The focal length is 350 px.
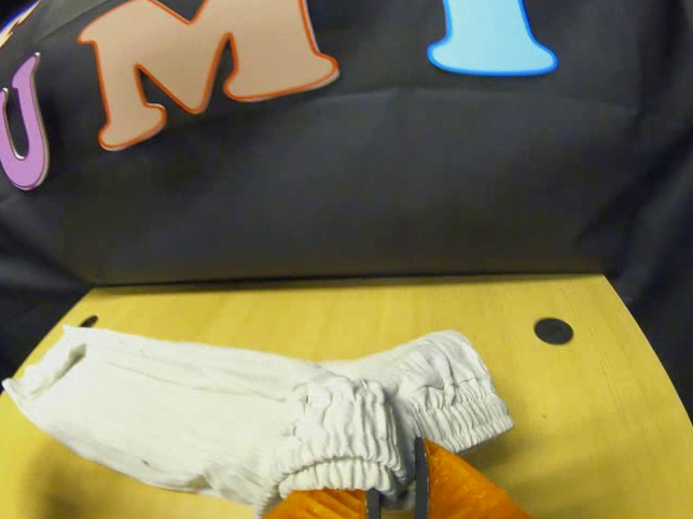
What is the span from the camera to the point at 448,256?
17.84 inches

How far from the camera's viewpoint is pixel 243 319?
1.636ft

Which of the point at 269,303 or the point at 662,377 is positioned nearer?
the point at 662,377

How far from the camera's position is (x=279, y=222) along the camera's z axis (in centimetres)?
45.4

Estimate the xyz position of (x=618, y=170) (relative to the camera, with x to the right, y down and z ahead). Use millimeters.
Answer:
(329, -142, 319)

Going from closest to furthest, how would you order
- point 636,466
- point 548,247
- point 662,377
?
point 636,466 < point 662,377 < point 548,247

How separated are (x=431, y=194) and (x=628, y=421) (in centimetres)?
37.5

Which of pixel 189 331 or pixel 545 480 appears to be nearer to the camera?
pixel 545 480

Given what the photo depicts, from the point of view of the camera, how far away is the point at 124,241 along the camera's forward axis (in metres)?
0.52

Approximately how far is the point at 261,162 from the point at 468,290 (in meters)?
0.35

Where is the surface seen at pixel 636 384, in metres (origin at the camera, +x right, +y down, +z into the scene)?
(0.332, 0.155, 0.266)

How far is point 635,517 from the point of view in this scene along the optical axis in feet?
0.44

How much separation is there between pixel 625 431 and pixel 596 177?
0.34 metres

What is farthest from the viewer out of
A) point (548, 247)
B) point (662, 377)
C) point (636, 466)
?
point (548, 247)

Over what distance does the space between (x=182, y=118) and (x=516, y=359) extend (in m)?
0.52

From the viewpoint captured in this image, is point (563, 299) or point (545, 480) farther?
point (563, 299)

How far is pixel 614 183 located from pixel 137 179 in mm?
647

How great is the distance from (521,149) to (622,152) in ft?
0.46

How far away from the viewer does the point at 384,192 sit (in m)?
0.40

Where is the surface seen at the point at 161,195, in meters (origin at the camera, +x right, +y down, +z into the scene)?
(-0.271, -0.112, 0.443)

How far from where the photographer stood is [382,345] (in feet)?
1.34

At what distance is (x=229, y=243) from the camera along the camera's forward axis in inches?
19.39

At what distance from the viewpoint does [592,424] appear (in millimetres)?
244
